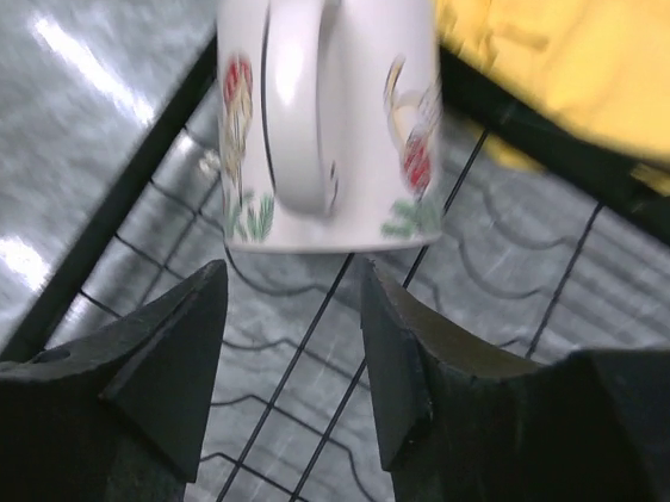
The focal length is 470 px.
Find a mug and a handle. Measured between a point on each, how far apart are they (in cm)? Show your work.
Mug: at (329, 69), depth ≈ 16.9 cm
Handle: at (305, 185), depth ≈ 15.7 cm
Offset across the image ≈ 4.3 cm
Depth offset = 16.9 − 15.7 = 1.2 cm
Distance = √(offset across the image² + depth offset²) = √(4.3² + 1.2²) = 4.5 cm
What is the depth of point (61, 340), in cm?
27.0
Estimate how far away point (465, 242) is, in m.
0.312
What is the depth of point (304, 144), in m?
0.153
